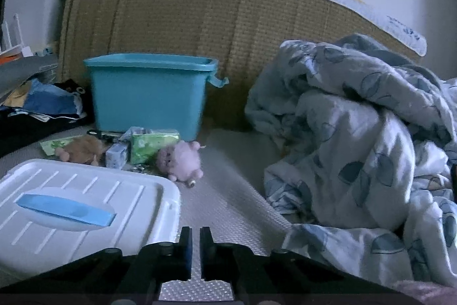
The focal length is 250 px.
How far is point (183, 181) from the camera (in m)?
0.355
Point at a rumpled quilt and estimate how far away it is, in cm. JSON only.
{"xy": [361, 145], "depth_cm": 24.2}
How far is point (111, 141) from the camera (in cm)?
44.8
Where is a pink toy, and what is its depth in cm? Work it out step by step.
Position in the image: (182, 161)
Edges: (156, 166), (200, 162)
Size in pixels = sqrt((200 - 156)^2 + (166 - 162)^2) = 44 px
Real size: about 6.2 cm
Distance = focal length * real size / size in pixels = 250 * 6.2 / 44 = 35.2 cm
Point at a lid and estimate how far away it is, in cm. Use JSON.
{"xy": [68, 209], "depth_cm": 24.7}
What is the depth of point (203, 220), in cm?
28.5
